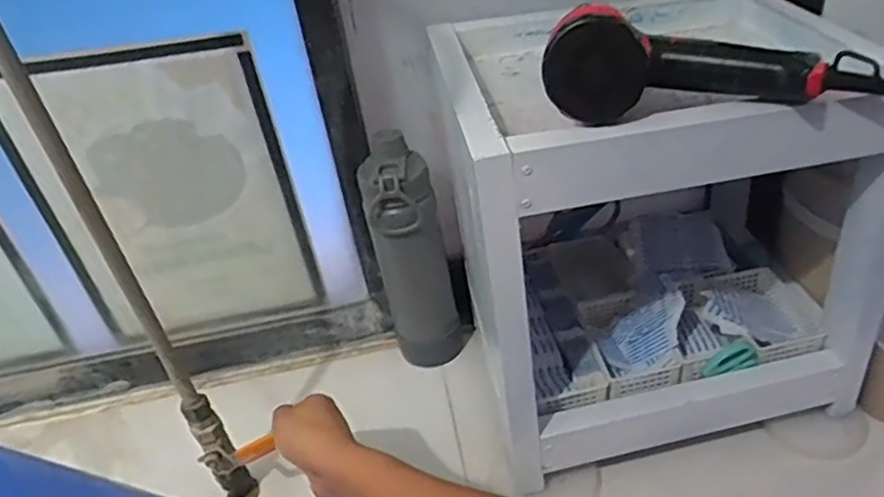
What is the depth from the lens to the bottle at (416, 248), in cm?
73.1
